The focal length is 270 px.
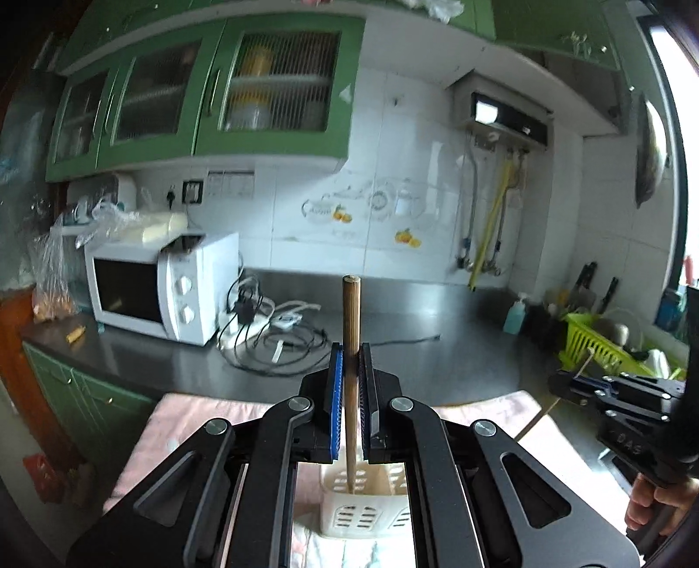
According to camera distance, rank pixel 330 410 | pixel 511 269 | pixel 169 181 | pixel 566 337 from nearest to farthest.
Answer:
1. pixel 330 410
2. pixel 566 337
3. pixel 169 181
4. pixel 511 269

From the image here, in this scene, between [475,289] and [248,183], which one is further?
[475,289]

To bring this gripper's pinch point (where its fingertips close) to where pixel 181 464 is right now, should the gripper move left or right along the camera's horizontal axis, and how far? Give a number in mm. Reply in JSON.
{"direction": "left", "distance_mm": 40}

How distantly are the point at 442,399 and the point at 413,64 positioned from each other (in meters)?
0.98

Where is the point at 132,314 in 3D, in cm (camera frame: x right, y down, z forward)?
(-60.4, 8.9, 55.3)

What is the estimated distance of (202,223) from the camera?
841 millimetres

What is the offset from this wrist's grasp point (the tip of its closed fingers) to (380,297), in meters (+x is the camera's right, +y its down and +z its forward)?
(0.104, 0.019, 0.854)

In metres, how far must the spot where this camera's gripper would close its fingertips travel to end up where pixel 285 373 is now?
0.50

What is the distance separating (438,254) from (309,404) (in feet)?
3.21

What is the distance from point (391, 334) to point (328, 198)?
49.4 cm

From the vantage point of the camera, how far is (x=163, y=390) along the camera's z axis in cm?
42.7

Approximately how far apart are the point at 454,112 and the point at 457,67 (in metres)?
0.20

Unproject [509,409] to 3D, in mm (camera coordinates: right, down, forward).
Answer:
(345, 278, 471)

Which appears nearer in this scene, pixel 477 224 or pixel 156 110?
pixel 156 110

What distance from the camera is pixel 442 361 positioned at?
695 mm

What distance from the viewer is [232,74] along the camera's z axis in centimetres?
45.3

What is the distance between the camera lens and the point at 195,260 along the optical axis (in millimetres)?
525

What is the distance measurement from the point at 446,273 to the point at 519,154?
0.57m

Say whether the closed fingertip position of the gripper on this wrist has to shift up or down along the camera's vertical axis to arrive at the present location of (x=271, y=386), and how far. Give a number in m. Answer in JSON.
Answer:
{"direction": "down", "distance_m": 0.184}

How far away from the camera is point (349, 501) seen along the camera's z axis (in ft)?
0.58

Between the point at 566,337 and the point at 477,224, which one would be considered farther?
the point at 477,224

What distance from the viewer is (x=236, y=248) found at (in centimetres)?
79.3

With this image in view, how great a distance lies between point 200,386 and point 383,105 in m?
0.99

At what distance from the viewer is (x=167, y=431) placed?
31.7 centimetres

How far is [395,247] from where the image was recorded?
955 millimetres

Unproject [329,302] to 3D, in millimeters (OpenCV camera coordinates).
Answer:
(-83, 72, 963)

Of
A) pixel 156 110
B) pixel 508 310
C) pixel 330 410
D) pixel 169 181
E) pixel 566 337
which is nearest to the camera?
pixel 330 410
